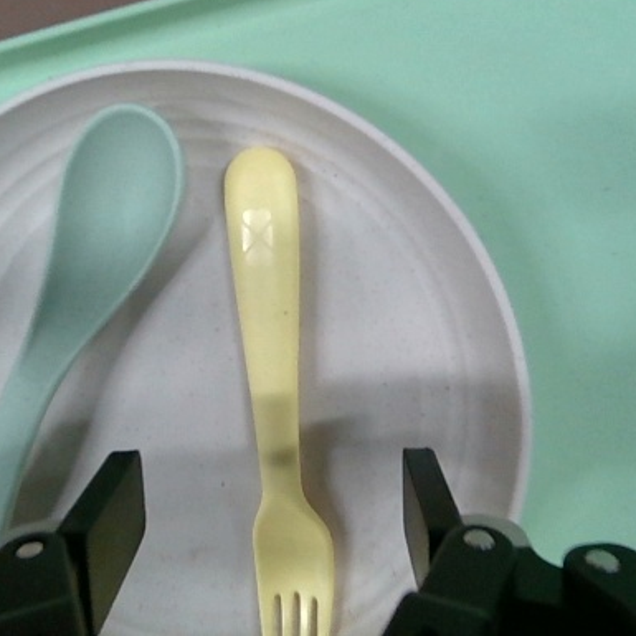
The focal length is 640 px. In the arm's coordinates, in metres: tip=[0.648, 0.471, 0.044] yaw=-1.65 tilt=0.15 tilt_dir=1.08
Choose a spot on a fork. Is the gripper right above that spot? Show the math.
Fork: at (289, 536)
Where the gripper would land: (286, 445)
Error right in the image ≈ 0.000 m
Error up in the image ≈ -0.027 m
Image right, in the arm's axes = (cos(yaw), sin(yaw)) = (cos(-1.65), sin(-1.65)) = (-0.079, -0.997)
Image up, in the arm's axes = (-sin(yaw), cos(yaw)) = (0.997, -0.079)
Move = error right × image right + error up × image up = 0.000 × (-0.079, -0.997) + (-0.027) × (0.997, -0.079) = (-0.027, 0.002) m
Goal = tip + move = (0.648, 0.471) + (-0.027, 0.002) = (0.621, 0.473) m
Distance to move = √((-0.027)² + 0.002²) = 0.027 m
Lined up (within 0.02 m)? 0.027 ≥ 0.02, so no
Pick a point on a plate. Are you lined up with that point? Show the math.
Plate: at (412, 355)
Where the gripper would land: (286, 445)
Error right in the image ≈ 0.036 m
Error up in the image ≈ 0.023 m
Image right, in the arm's axes = (cos(yaw), sin(yaw)) = (cos(-1.65), sin(-1.65)) = (-0.079, -0.997)
Image up, in the arm's axes = (-sin(yaw), cos(yaw)) = (0.997, -0.079)
Move = error right × image right + error up × image up = 0.036 × (-0.079, -0.997) + 0.023 × (0.997, -0.079) = (0.020, -0.038) m
Goal = tip + move = (0.648, 0.471) + (0.020, -0.038) = (0.668, 0.433) m
Distance to move = √(0.020² + (-0.038)²) = 0.043 m
Lined up (within 0.02 m)? 0.043 ≥ 0.02, so no
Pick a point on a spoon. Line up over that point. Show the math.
Spoon: at (124, 172)
Where the gripper would land: (286, 445)
Error right in the image ≈ -0.046 m
Error up in the image ≈ 0.080 m
Image right, in the arm's axes = (cos(yaw), sin(yaw)) = (cos(-1.65), sin(-1.65)) = (-0.079, -0.997)
Image up, in the arm's axes = (-sin(yaw), cos(yaw)) = (0.997, -0.079)
Move = error right × image right + error up × image up = -0.046 × (-0.079, -0.997) + 0.080 × (0.997, -0.079) = (0.083, 0.040) m
Goal = tip + move = (0.648, 0.471) + (0.083, 0.040) = (0.731, 0.511) m
Distance to move = √(0.083² + 0.040²) = 0.092 m
Already lined up (within 0.02 m)? 0.092 ≥ 0.02, so no
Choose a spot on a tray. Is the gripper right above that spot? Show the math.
Tray: at (602, 58)
Where the gripper would land: (286, 445)
Error right in the image ≈ 0.092 m
Error up in the image ≈ 0.111 m
Image right, in the arm's axes = (cos(yaw), sin(yaw)) = (cos(-1.65), sin(-1.65)) = (-0.079, -0.997)
Image up, in the arm's axes = (-sin(yaw), cos(yaw)) = (0.997, -0.079)
Move = error right × image right + error up × image up = 0.092 × (-0.079, -0.997) + 0.111 × (0.997, -0.079) = (0.103, -0.100) m
Goal = tip + move = (0.648, 0.471) + (0.103, -0.100) = (0.751, 0.371) m
Distance to move = √(0.103² + (-0.100)²) = 0.144 m
Lined up (within 0.02 m)? 0.144 ≥ 0.02, so no
